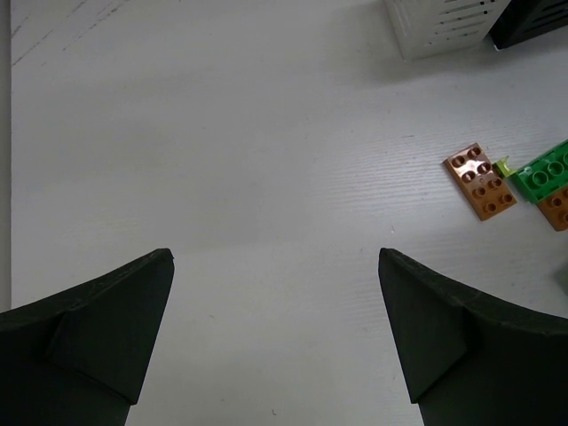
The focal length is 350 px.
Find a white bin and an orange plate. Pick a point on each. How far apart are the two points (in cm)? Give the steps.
White bin: at (430, 27), depth ≈ 28.6 cm
Orange plate: at (490, 197), depth ≈ 30.1 cm
Difference across the image ≈ 15.2 cm
Depth difference = 30.1 - 28.6 = 1.5 cm
Total distance = √(difference across the image² + depth difference²) = √(15.2² + 1.5²) = 15.3 cm
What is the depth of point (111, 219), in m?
0.334
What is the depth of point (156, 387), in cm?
30.8
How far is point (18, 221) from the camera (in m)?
0.341
